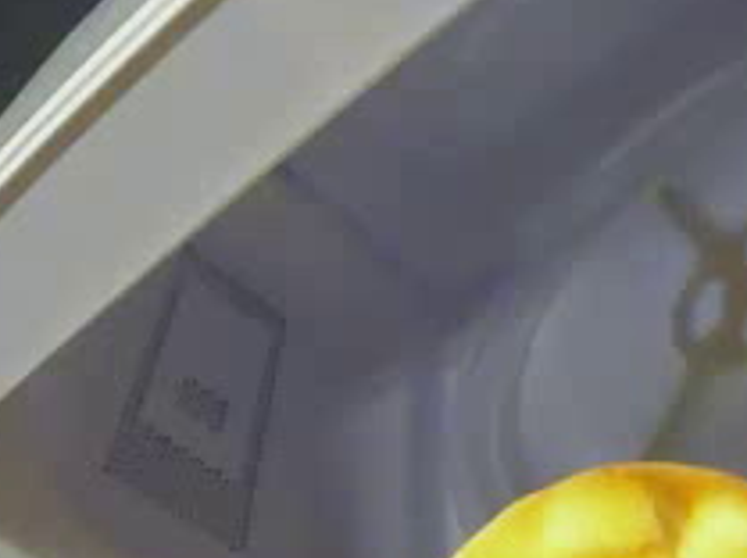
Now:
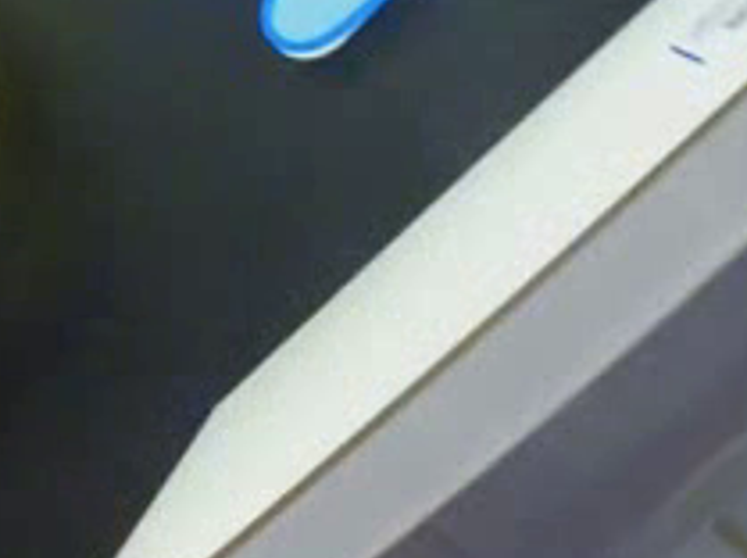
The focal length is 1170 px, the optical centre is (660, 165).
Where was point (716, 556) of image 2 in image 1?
[655, 237]
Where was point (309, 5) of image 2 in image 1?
out of view
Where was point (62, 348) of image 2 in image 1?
out of view
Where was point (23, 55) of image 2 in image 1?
out of view
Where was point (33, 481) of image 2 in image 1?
out of view
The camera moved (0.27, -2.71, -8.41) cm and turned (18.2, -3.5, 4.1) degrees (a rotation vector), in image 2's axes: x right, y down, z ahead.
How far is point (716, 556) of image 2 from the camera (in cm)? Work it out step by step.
Same point in image 1: (655, 237)
Lens distortion: too large to triangulate
Depth by eye ≈ 44.3 cm
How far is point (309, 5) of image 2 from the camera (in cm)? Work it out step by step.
Same point in image 1: out of view, so can't triangulate
Depth by eye ≈ 58.2 cm
